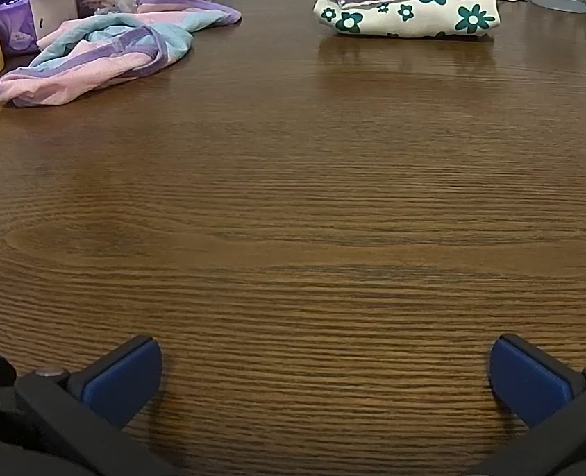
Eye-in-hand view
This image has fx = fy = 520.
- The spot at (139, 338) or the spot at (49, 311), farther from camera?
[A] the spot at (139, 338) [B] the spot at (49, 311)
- [B]
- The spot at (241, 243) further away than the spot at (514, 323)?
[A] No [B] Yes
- [B]
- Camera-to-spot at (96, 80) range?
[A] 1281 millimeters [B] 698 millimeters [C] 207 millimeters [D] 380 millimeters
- [D]
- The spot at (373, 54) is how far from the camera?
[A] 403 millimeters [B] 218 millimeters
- [A]
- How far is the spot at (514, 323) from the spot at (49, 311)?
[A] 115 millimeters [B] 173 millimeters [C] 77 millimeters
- [B]
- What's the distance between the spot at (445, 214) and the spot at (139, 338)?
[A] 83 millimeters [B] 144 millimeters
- [B]
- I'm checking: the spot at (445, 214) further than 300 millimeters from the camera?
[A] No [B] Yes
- [A]
